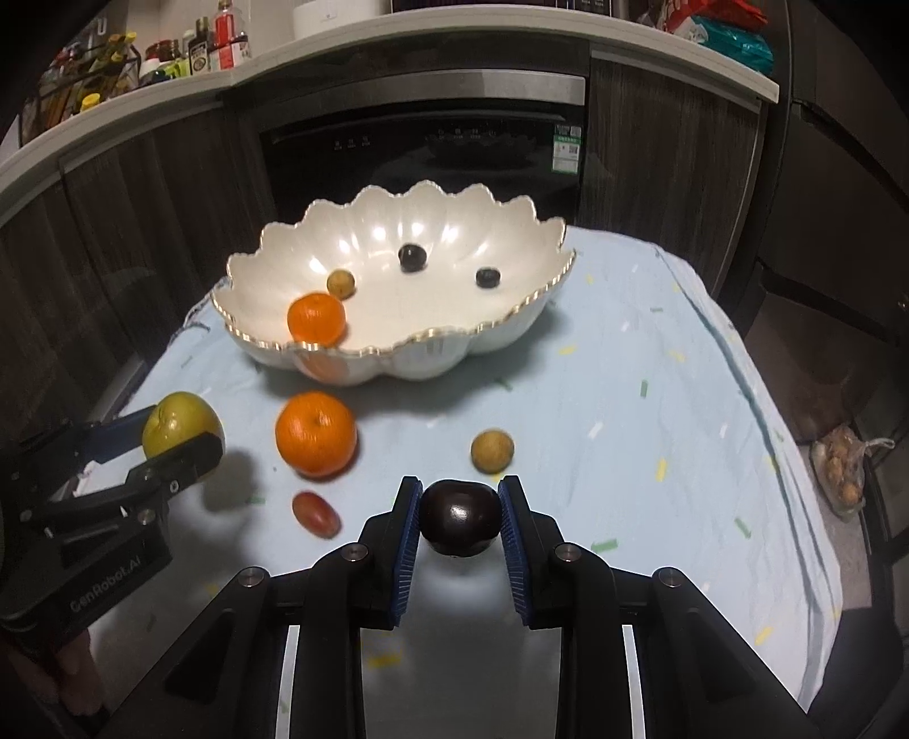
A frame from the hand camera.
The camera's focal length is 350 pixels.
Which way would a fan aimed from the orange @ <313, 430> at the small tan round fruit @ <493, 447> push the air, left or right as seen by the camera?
Right

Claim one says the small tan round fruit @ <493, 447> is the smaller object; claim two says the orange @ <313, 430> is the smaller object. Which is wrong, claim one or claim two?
Claim two

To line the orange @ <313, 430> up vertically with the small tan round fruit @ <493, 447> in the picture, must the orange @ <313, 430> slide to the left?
No

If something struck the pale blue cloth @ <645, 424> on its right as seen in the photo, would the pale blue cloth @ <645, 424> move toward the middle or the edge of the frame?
The middle

